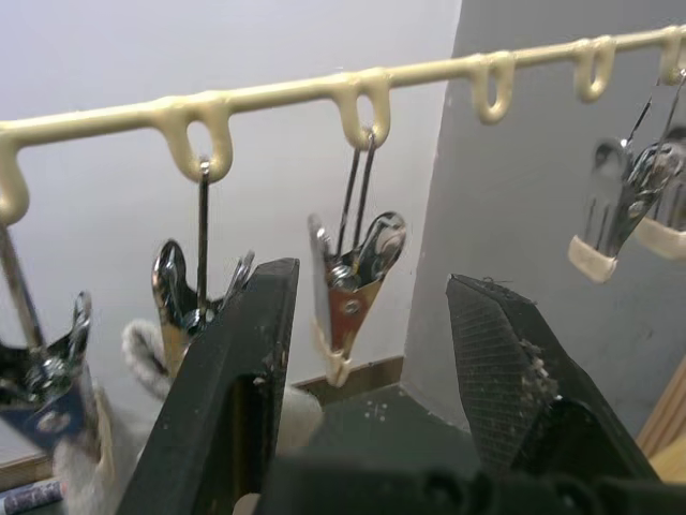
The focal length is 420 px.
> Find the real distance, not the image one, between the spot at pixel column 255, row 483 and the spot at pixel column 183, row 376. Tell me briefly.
It comes to 2.2 cm.
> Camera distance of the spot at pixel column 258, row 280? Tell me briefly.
Close to 8.5 cm.
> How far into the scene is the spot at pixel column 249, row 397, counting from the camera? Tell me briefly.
The depth is 6.4 cm.
